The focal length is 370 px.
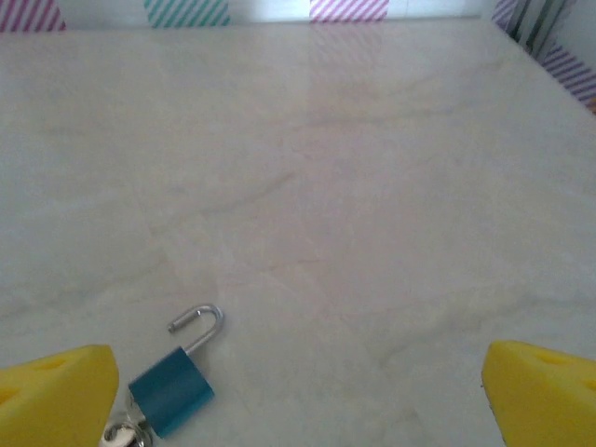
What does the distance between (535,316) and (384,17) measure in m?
0.37

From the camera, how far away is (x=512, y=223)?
211 millimetres

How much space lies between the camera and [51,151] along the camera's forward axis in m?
0.25

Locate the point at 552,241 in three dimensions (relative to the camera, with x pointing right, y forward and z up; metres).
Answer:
(0.145, 0.203, -0.009)

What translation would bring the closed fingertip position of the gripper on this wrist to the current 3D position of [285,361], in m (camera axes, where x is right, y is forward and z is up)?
(-0.005, 0.066, -0.024)

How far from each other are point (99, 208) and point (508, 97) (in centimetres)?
32.3

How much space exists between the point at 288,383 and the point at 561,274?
15.2cm

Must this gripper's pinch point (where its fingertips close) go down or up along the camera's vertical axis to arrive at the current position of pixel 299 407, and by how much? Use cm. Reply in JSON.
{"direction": "down", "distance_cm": 3.9}

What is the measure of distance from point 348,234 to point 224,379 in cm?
10.0

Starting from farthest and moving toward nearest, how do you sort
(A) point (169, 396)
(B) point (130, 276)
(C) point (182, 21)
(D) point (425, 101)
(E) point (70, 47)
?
1. (C) point (182, 21)
2. (E) point (70, 47)
3. (D) point (425, 101)
4. (B) point (130, 276)
5. (A) point (169, 396)

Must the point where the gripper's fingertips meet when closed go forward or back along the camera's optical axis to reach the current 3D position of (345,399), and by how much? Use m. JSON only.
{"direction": "forward", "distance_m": 0.056}

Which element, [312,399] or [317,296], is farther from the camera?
[317,296]

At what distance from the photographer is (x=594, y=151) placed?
0.841 feet

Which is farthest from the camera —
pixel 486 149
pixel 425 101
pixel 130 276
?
pixel 425 101

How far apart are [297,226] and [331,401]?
9.5 centimetres

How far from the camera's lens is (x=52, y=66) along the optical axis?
33.4 centimetres

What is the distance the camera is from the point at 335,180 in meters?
0.23

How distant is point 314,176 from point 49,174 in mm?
173

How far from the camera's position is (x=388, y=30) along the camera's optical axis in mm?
390

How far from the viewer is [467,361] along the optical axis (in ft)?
0.52

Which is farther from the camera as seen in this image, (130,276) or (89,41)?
(89,41)

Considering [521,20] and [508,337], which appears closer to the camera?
[508,337]

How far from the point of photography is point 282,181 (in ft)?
0.77

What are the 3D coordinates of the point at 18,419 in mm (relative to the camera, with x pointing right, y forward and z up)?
(-48, 63, -34)

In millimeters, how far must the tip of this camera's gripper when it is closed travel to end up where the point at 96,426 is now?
50

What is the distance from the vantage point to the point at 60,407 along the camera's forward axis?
7.3 cm

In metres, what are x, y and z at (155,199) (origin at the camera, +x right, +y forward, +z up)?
(-0.085, 0.223, 0.015)
